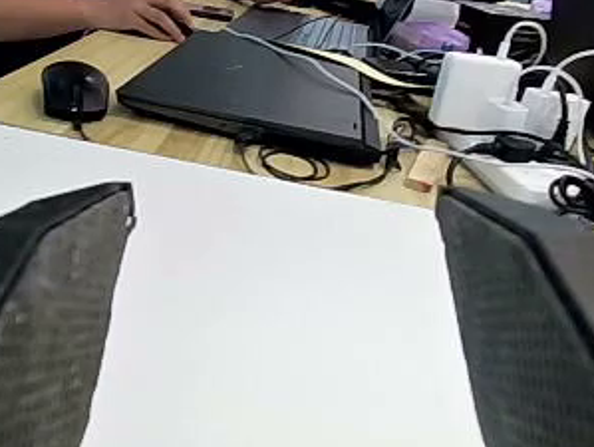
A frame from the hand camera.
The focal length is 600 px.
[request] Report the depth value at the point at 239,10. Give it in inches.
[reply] 43.7 inches or so.
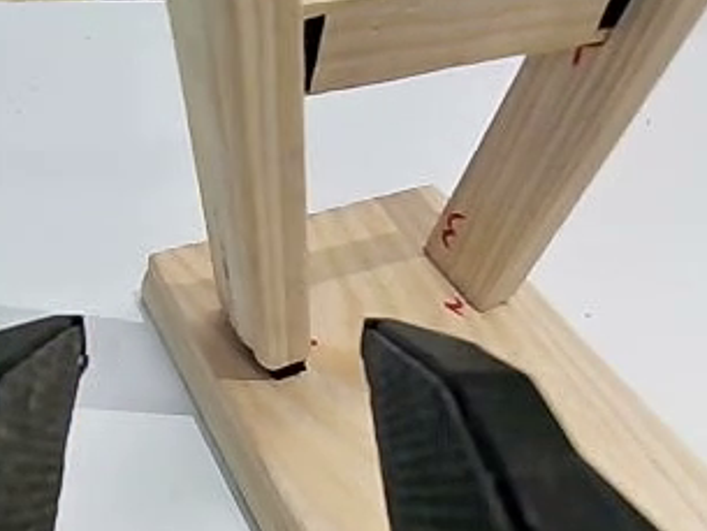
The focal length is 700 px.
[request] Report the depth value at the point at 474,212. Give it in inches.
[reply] 10.4 inches or so.
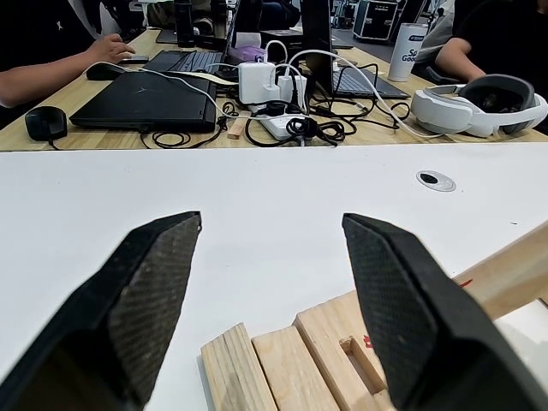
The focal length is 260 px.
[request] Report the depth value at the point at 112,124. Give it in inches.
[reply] 19.7 inches or so.
